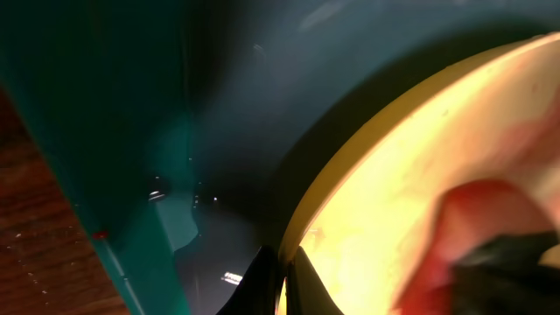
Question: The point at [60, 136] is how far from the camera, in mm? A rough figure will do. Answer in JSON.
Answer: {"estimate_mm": 75}

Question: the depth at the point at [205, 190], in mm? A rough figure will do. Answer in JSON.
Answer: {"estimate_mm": 94}

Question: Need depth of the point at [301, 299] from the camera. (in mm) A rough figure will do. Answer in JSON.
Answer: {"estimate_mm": 60}

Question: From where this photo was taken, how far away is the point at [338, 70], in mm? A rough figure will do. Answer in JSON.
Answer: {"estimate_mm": 84}

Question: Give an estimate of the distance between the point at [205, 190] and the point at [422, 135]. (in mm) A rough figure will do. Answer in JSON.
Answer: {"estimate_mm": 76}

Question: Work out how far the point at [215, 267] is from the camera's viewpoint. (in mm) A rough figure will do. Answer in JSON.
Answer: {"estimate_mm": 113}

